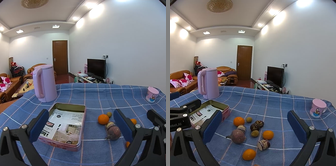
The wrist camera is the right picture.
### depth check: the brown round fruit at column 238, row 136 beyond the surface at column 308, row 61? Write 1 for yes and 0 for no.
0

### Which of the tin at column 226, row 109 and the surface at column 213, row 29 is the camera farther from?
The surface at column 213, row 29 is the farther one.

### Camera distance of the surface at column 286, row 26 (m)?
Roughly 1.440m.

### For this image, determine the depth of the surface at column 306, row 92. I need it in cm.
Estimated at 111.2cm.

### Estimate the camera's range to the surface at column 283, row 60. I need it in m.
Maybe 1.791m.

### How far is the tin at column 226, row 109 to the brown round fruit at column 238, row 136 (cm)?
Roughly 16.3cm.

